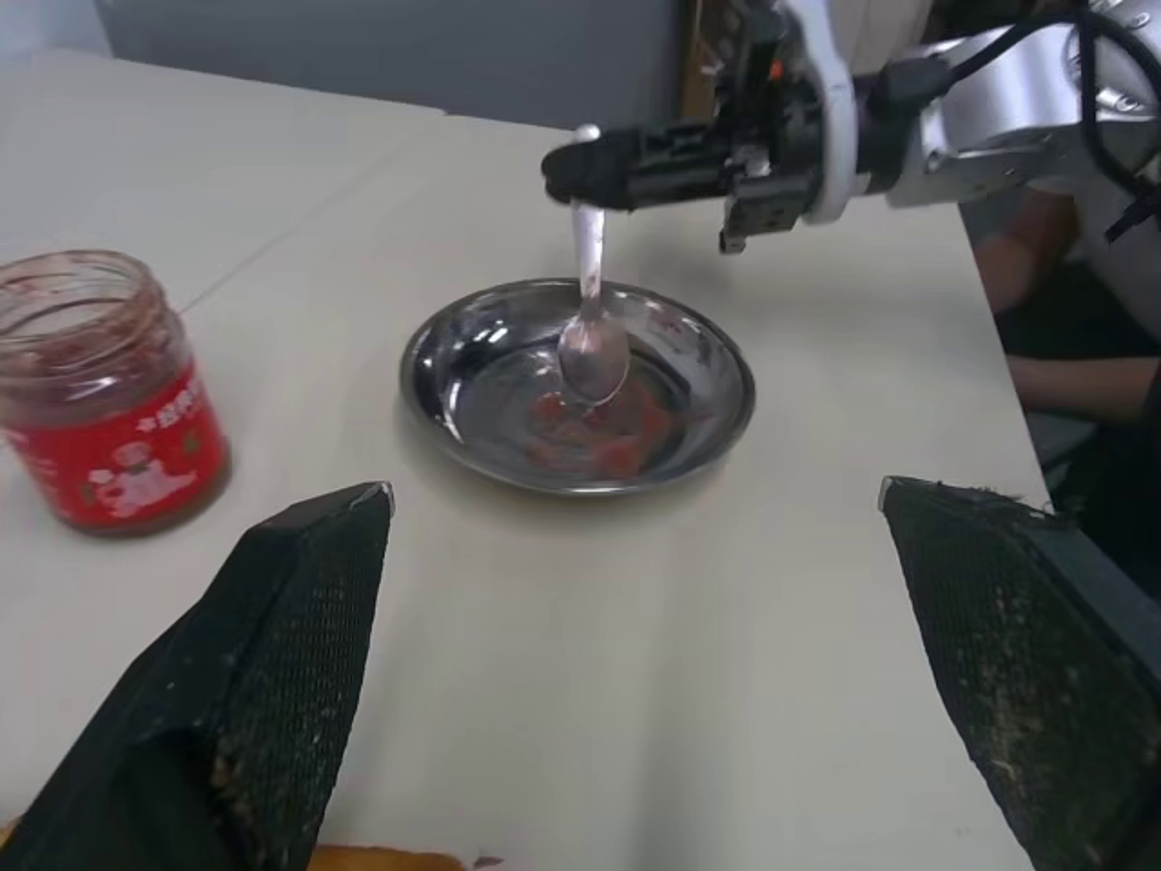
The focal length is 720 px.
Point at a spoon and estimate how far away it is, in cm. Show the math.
Pixel: (592, 309)
Edge pixels: (593, 207), (593, 401)
Apparent span = 401 - 207 = 194 px
True span ≈ 8.0 cm
Distance = focal length · true span / apparent span = 720 · 8.0 / 194 = 29.7 cm
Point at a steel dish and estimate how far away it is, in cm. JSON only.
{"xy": [706, 409], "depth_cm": 28.6}
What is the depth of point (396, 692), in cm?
20.1
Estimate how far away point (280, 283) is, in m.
0.365
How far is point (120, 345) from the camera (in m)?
0.202
